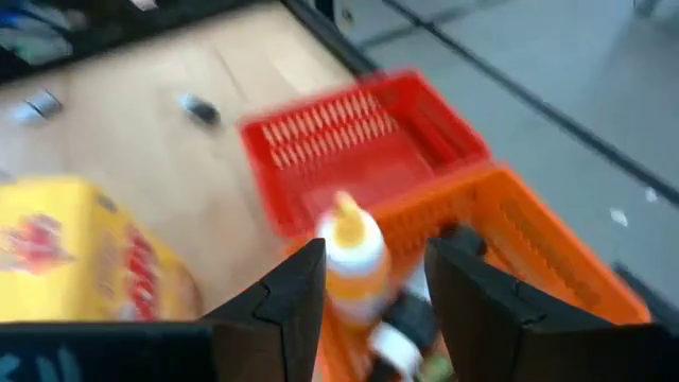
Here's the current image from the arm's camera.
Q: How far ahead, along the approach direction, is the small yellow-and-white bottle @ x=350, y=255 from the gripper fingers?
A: About 0.028 meters.
